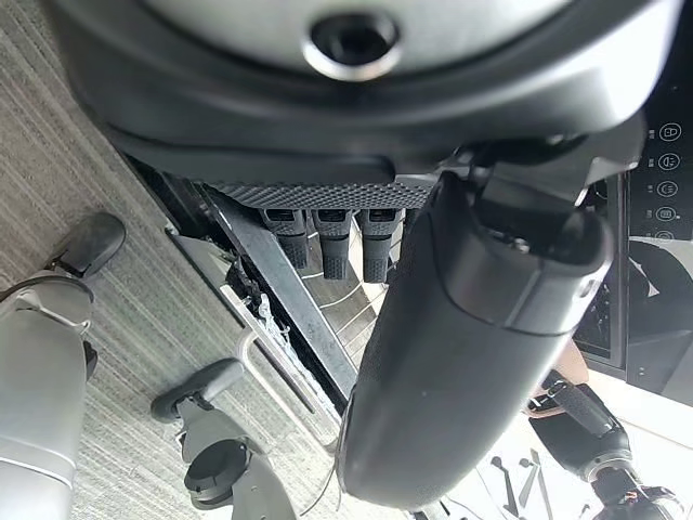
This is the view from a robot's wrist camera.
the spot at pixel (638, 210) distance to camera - 32 centimetres.
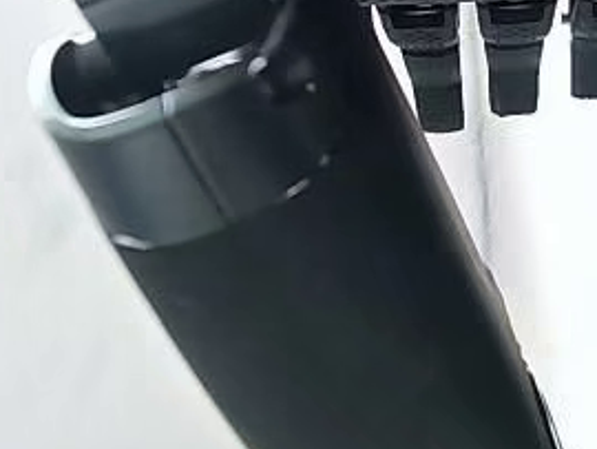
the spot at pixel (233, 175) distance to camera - 6 centimetres.
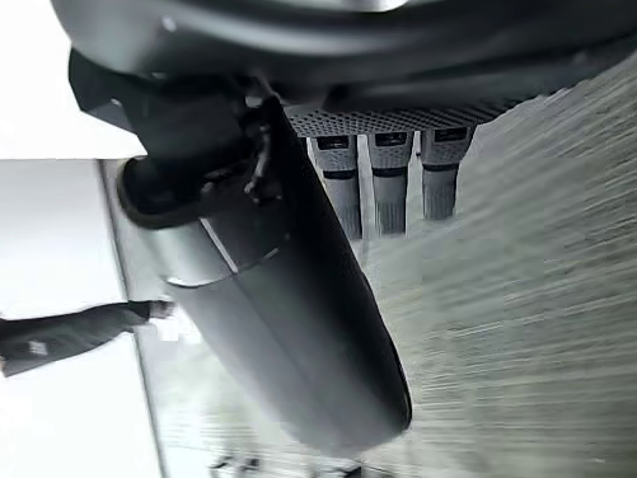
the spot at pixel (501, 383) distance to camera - 70 centimetres.
